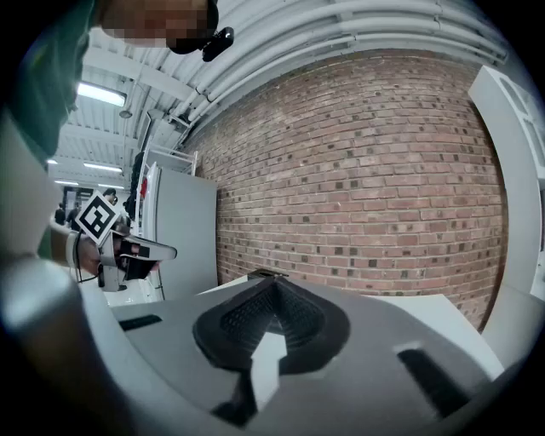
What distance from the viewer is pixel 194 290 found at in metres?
0.86

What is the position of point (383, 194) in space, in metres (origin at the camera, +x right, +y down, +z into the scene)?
(0.545, -0.103, 0.529)

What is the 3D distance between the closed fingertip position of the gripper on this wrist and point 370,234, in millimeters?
667

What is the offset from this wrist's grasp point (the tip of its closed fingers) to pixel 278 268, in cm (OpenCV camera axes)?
(2.9, 30.6, 71.9)

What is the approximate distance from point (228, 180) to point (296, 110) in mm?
813

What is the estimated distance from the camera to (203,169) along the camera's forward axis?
1413mm

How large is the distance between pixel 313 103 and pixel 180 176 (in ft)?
3.62

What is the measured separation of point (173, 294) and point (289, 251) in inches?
35.85

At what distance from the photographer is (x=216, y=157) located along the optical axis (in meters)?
1.27

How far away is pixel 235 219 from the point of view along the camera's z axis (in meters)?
1.05

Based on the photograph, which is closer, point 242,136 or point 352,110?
point 352,110

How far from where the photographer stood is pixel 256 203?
0.94 m

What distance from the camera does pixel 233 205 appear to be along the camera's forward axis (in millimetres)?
1071

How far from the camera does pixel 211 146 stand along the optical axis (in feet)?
4.45

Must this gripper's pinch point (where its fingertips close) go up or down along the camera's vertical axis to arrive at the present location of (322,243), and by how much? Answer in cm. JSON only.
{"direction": "down", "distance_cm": 10.9}

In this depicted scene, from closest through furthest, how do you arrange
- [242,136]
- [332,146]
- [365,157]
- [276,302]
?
[276,302] < [365,157] < [332,146] < [242,136]

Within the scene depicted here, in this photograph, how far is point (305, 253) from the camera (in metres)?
0.74

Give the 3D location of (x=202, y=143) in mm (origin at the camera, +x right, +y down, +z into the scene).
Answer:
(-1003, -992, 1514)

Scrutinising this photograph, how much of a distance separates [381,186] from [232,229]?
3.538 feet

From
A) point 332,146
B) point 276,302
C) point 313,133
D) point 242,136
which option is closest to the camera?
point 276,302

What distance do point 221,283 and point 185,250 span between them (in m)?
0.53

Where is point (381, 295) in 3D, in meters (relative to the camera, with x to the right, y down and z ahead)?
(0.557, 0.420, 0.496)

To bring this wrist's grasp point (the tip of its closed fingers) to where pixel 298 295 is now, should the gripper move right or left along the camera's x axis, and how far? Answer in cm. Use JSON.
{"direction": "right", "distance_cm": 2.3}

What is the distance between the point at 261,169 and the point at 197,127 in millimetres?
1778

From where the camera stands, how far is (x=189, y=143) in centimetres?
180.6

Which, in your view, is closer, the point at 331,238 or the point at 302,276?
the point at 331,238

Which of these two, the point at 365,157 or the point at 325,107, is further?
the point at 325,107
